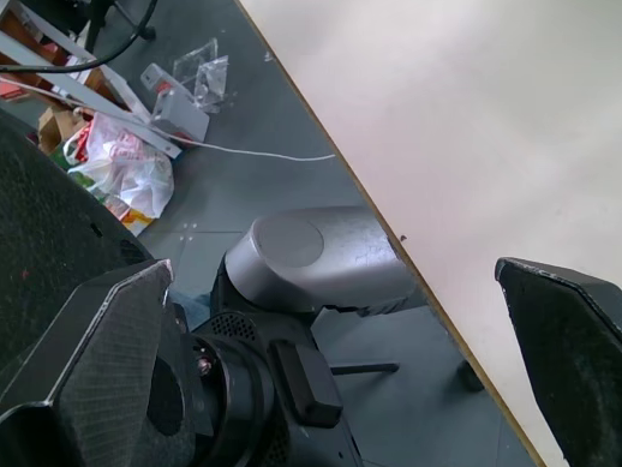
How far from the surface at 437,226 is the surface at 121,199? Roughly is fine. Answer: About 63 in.
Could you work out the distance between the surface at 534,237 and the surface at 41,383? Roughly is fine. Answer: About 6 in.
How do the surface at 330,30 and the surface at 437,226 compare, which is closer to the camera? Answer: The surface at 437,226.
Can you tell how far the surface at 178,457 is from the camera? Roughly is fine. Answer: About 7 in.
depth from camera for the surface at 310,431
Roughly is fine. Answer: About 11 in.
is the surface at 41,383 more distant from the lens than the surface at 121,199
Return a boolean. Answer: False
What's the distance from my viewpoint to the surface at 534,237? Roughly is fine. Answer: About 6 in.
